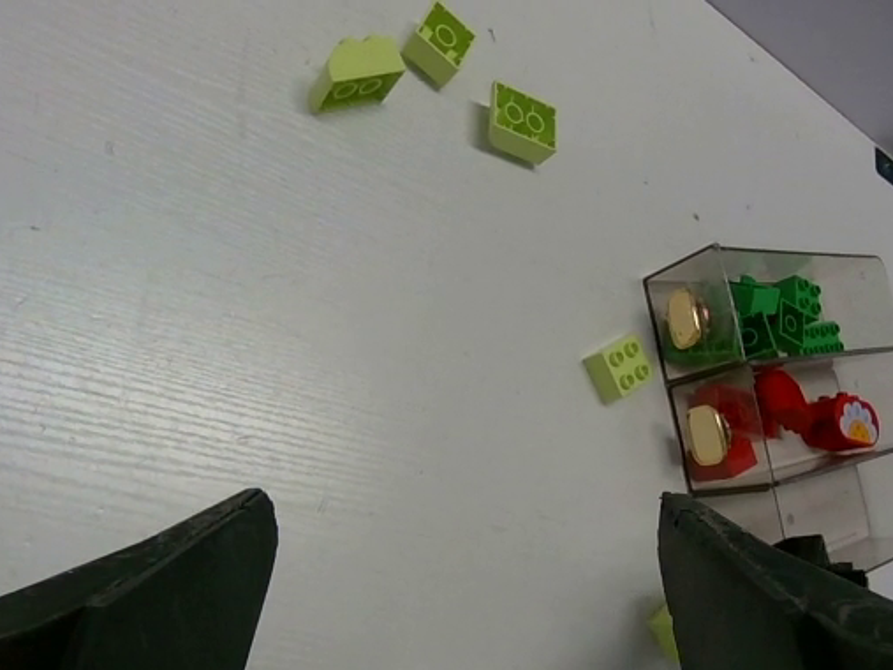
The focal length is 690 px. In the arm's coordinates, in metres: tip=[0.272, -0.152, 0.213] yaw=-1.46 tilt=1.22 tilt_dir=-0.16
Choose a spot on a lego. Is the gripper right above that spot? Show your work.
Lego: pixel (363, 71)
Where the gripper would land: (218, 555)
Error right in the picture: about 0.038 m
Error up in the picture: about 0.245 m
Picture right, in the arm's axes = (cos(yaw), sin(yaw)) = (cos(-1.46), sin(-1.46)) = (0.111, -0.994)
Picture up, in the arm's axes = (-sin(yaw), cos(yaw)) = (0.994, 0.111)
Move = error right * picture right + error up * picture up = 0.038 * (0.111, -0.994) + 0.245 * (0.994, 0.111) = (0.248, -0.011) m
New position = tip + move = (0.272, -0.152) + (0.248, -0.011) = (0.520, -0.163) m
Distance to move = sqrt(0.248^2 + (-0.011)^2) = 0.248 m
Lined up (within 0.02 m)? 0.248 >= 0.02, so no
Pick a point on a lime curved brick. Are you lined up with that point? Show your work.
Lime curved brick: pixel (523, 122)
Where the gripper would land: (218, 555)
Error right in the picture: about 0.149 m
Error up in the picture: about 0.268 m
Picture right, in the arm's axes = (cos(yaw), sin(yaw)) = (cos(-1.46), sin(-1.46)) = (0.111, -0.994)
Picture up, in the arm's axes = (-sin(yaw), cos(yaw)) = (0.994, 0.111)
Move = error right * picture right + error up * picture up = 0.149 * (0.111, -0.994) + 0.268 * (0.994, 0.111) = (0.283, -0.118) m
New position = tip + move = (0.272, -0.152) + (0.283, -0.118) = (0.555, -0.270) m
Distance to move = sqrt(0.283^2 + (-0.118)^2) = 0.307 m
Lined up (within 0.02 m)? 0.307 >= 0.02, so no
